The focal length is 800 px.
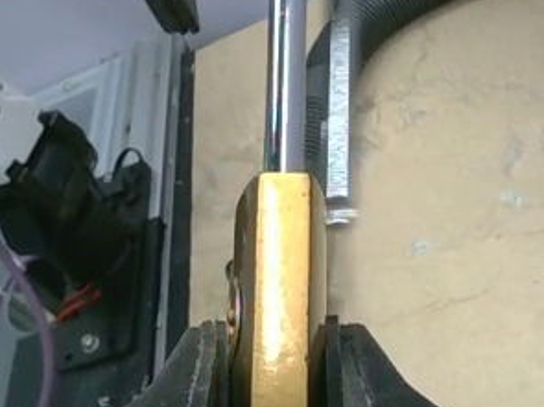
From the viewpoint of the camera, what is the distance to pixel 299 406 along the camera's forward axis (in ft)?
0.38

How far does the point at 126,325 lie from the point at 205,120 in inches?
8.74

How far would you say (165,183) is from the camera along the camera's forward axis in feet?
2.33

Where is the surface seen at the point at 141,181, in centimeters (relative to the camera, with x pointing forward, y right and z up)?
(71.0, -11.5, 2.0)

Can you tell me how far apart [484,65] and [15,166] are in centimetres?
35.7

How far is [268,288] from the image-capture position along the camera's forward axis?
0.395 feet

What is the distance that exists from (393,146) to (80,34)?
1.363 feet

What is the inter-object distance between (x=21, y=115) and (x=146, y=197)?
167 mm

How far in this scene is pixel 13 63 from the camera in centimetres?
89.2

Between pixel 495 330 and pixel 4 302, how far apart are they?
1.405ft

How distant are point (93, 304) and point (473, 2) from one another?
401 millimetres

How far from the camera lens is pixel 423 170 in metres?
0.58

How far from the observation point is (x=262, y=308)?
119 mm

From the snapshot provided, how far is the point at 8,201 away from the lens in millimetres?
565

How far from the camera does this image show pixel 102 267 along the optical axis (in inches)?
25.10

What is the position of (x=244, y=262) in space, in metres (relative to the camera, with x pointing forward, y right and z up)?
(0.124, -0.004, -0.009)

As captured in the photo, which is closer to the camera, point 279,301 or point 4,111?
point 279,301

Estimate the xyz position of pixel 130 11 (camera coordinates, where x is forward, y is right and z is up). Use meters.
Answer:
(0.845, -0.150, 0.204)

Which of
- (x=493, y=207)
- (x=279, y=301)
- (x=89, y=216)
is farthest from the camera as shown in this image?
(x=89, y=216)

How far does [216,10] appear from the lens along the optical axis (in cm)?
83.1

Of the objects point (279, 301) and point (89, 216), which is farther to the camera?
point (89, 216)

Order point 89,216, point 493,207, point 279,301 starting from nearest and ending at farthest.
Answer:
point 279,301 → point 493,207 → point 89,216
